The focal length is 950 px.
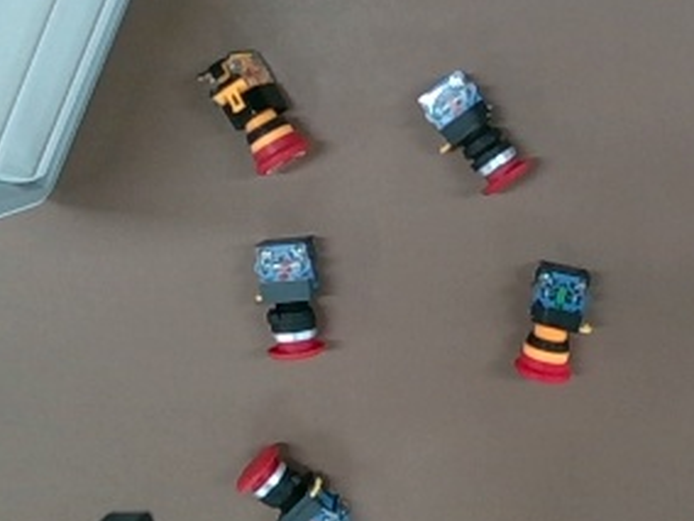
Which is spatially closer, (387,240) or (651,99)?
(651,99)

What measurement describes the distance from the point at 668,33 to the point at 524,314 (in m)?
0.21

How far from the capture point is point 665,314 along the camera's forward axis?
0.62 m

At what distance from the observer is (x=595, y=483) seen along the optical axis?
655 mm

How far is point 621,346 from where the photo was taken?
2.071 ft

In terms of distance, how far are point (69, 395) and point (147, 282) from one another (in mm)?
101

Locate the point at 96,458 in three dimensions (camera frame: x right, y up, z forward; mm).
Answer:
(-173, -139, 708)

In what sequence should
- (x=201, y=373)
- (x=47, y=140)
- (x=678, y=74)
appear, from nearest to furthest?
(x=678, y=74) → (x=47, y=140) → (x=201, y=373)

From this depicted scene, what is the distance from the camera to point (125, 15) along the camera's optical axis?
2.087 ft

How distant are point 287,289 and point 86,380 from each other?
0.17 m

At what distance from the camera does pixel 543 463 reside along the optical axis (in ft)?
2.16

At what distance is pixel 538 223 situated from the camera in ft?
2.04

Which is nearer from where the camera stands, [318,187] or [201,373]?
[318,187]

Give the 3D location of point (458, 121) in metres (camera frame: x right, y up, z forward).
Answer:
(0.070, 0.087, 0.588)

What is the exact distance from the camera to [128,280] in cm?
67.5

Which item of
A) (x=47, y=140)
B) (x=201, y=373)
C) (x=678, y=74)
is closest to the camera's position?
(x=678, y=74)

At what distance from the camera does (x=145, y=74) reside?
0.64m

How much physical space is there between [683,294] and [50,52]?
1.397ft

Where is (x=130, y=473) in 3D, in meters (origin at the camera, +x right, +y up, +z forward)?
(-0.149, -0.149, 0.706)

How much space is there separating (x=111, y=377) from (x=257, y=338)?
0.11 metres

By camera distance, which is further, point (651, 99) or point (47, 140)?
point (47, 140)

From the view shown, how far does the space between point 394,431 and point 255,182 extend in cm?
19.7

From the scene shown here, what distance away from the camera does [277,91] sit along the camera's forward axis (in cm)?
62.3
